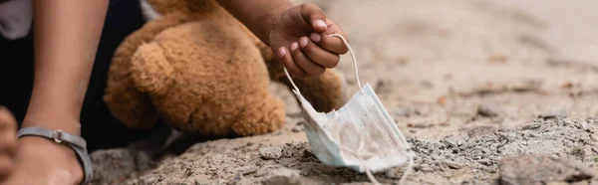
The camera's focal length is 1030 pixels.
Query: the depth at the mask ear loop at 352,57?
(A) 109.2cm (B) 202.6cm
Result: (A) 109.2cm
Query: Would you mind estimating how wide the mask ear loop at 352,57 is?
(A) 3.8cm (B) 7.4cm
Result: (B) 7.4cm
